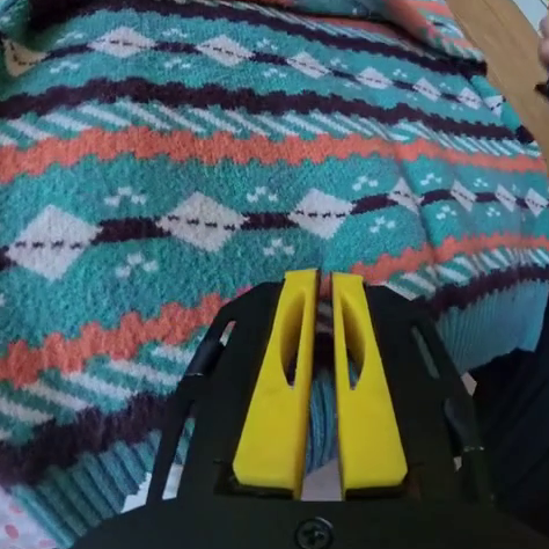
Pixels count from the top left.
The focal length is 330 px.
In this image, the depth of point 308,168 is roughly 191 mm.
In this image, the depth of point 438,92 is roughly 274 mm.
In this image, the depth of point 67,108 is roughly 144 mm.
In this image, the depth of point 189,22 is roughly 192 mm.
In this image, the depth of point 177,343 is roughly 137 mm.
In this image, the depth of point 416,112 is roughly 247 mm.
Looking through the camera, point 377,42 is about 270 mm away.
